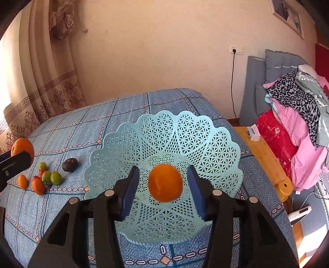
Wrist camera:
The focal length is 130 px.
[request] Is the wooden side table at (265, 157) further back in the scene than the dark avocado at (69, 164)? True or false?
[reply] True
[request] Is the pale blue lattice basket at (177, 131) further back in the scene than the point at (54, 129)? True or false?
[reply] False
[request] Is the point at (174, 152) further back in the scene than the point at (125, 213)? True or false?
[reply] True
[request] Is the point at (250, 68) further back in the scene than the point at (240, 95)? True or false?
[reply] False
